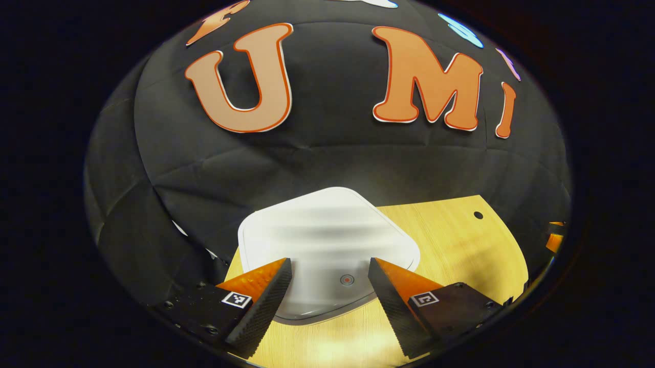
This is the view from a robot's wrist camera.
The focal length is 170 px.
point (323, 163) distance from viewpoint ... 50.1 cm
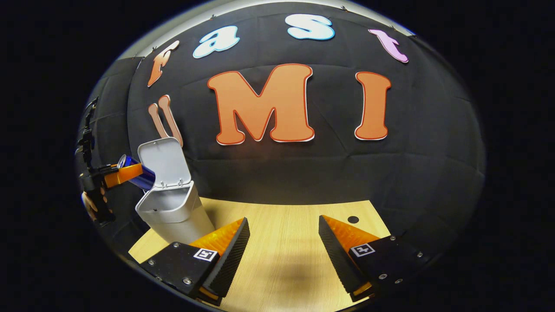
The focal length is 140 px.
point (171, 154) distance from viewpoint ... 38.0 cm
